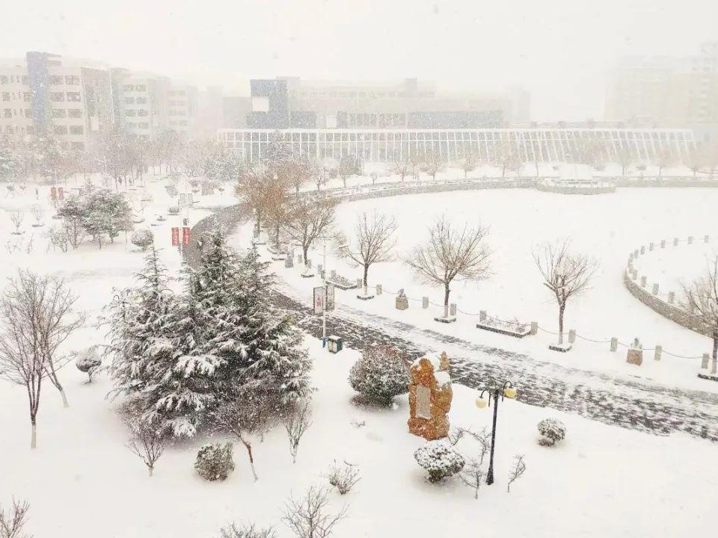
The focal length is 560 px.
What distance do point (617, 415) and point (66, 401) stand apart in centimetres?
1826

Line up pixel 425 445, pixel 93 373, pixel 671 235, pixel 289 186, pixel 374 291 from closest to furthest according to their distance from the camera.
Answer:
pixel 425 445
pixel 93 373
pixel 374 291
pixel 671 235
pixel 289 186

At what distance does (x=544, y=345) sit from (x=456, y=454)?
40.0 feet

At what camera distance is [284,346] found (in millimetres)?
17634

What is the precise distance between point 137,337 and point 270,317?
155 inches

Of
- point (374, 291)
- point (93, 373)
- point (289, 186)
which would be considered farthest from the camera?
point (289, 186)

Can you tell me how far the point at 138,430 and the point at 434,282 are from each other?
18826 mm

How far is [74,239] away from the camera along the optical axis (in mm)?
41019

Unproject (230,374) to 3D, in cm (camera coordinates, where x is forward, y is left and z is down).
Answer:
(1756, 399, 329)

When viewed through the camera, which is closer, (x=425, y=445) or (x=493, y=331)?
(x=425, y=445)

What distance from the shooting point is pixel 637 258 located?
41.5 meters

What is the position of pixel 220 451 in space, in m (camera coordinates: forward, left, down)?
(14.80, 3.64, 4.79)

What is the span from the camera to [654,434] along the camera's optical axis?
1746 cm

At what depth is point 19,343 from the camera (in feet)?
52.2

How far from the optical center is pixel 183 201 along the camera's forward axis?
48.5 meters

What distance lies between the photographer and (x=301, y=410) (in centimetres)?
1854

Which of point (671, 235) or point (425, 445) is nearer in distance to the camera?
point (425, 445)

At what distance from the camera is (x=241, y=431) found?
17014 millimetres

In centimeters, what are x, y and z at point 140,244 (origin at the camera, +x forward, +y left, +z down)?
(4012, 1554, -173)

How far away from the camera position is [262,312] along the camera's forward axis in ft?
57.9

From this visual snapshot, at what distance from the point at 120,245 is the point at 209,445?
3238 cm

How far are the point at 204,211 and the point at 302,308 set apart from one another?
32.8m

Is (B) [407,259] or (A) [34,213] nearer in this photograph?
(B) [407,259]
